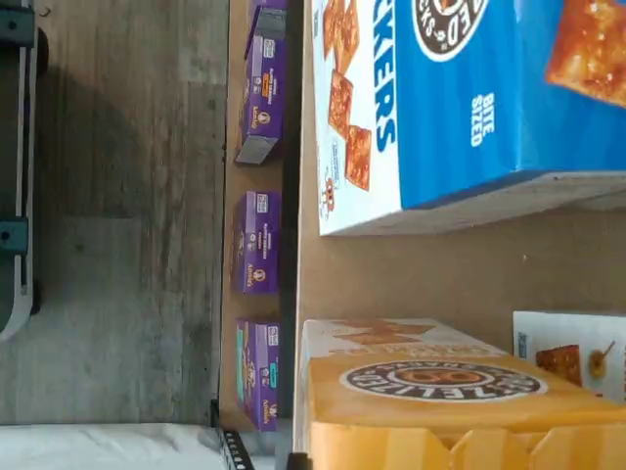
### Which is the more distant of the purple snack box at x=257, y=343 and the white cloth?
white cloth

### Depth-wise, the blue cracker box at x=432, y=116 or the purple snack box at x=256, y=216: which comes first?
blue cracker box

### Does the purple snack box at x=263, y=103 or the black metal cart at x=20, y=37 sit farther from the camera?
purple snack box

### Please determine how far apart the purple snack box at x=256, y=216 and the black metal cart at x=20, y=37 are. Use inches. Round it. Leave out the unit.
13

